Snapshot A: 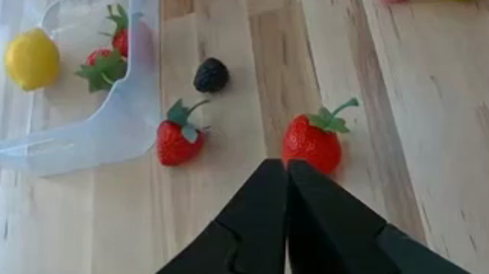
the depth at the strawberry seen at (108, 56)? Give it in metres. 0.40 meters
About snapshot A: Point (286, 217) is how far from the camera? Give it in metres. 0.08 meters
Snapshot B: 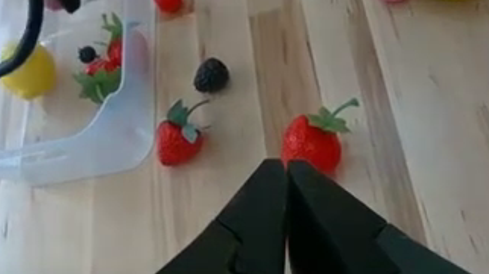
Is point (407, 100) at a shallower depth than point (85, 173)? yes
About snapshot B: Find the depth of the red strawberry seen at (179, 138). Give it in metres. 0.34 meters
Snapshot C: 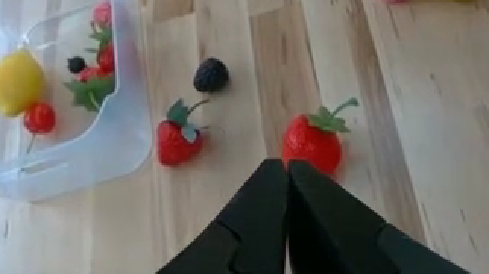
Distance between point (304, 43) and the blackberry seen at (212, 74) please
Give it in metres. 0.07 meters
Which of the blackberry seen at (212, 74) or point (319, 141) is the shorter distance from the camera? point (319, 141)
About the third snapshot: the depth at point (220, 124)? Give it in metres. 0.35 meters
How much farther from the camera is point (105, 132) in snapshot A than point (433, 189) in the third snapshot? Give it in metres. 0.05 meters
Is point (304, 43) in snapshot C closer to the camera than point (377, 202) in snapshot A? no
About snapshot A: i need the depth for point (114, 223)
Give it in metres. 0.35 meters
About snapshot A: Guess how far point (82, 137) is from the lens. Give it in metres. 0.34 meters
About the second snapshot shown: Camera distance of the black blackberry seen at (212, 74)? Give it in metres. 0.35 meters
